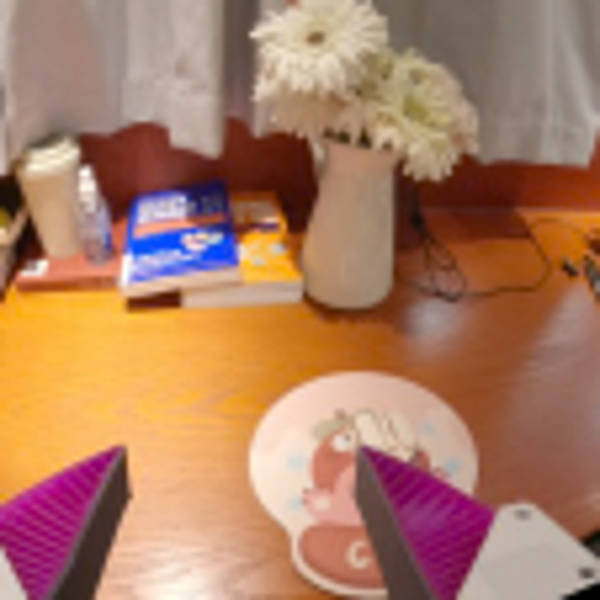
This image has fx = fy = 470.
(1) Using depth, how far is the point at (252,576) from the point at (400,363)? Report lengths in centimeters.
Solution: As the crow flies, the point at (252,576) to the point at (400,363) is 29.2 centimeters.
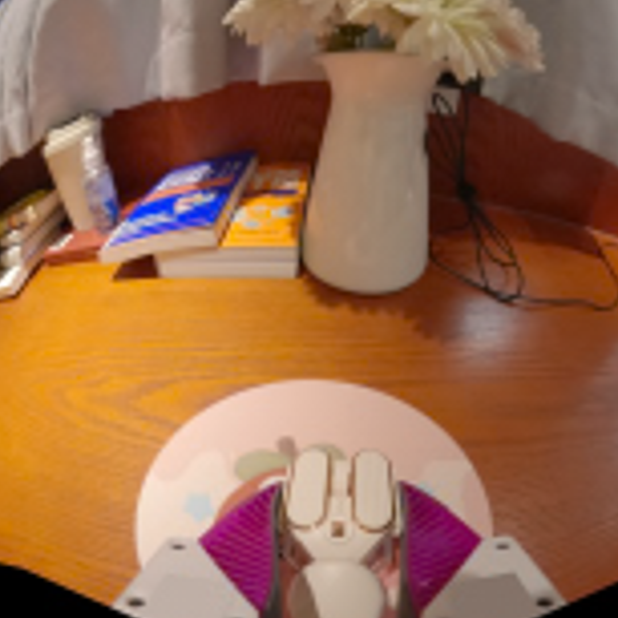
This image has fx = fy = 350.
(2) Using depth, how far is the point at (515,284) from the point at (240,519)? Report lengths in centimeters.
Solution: As the crow flies, the point at (515,284) to the point at (240,519) is 36.6 centimeters.
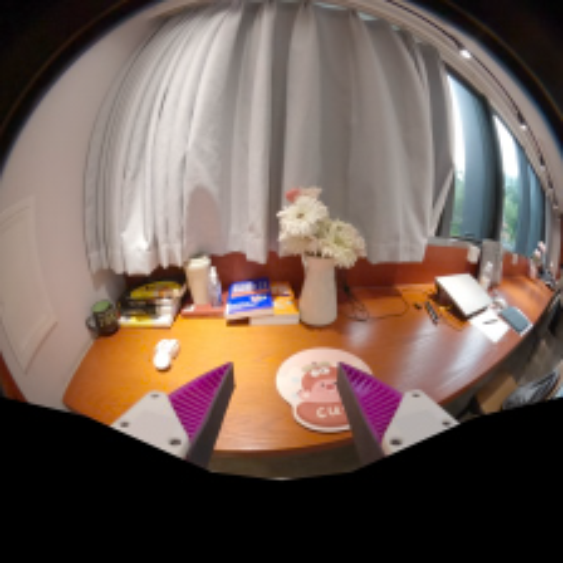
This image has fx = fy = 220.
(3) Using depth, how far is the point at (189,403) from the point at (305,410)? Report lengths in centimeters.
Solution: As the crow flies, the point at (189,403) to the point at (305,410) is 35.0 centimeters.
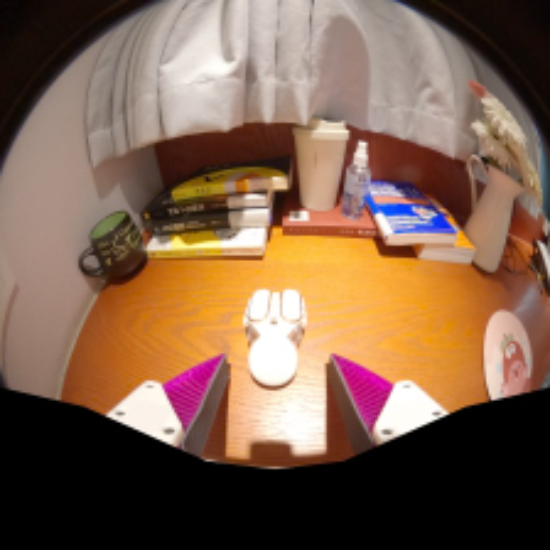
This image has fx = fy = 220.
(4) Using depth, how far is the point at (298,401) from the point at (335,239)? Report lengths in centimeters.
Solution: As the crow flies, the point at (298,401) to the point at (335,239) is 26.0 centimeters.
